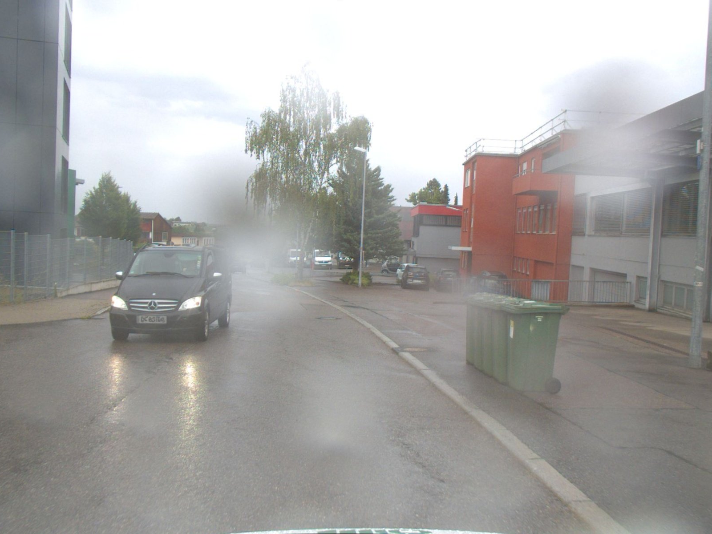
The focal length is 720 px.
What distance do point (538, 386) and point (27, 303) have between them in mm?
17994

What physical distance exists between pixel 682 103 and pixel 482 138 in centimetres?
3676

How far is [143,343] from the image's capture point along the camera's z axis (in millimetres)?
13636

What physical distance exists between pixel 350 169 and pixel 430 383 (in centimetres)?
3889

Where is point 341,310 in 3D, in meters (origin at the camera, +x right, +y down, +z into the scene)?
(-0.48, 1.37, 23.70)

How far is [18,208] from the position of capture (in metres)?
36.0

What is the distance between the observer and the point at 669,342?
50.2 feet

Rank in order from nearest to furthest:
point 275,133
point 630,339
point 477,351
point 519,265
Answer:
point 477,351
point 630,339
point 275,133
point 519,265

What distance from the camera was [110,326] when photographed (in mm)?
17324

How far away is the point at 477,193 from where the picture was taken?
53059 millimetres

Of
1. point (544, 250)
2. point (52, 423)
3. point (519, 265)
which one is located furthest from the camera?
point (519, 265)

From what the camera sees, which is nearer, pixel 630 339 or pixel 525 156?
pixel 630 339

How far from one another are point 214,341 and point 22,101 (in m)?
27.5

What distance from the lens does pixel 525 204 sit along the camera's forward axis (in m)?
50.0

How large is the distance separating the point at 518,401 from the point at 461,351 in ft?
14.7

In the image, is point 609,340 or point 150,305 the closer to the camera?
point 150,305

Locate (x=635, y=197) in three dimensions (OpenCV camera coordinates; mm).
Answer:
(12189, -2877, 31680)

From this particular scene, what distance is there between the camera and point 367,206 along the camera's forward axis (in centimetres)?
5113

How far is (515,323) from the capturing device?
9.21 meters

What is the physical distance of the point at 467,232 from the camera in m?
57.9

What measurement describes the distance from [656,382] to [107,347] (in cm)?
930

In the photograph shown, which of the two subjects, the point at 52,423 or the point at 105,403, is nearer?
the point at 52,423

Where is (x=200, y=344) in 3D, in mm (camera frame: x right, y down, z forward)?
(-3077, 1449, 14120)
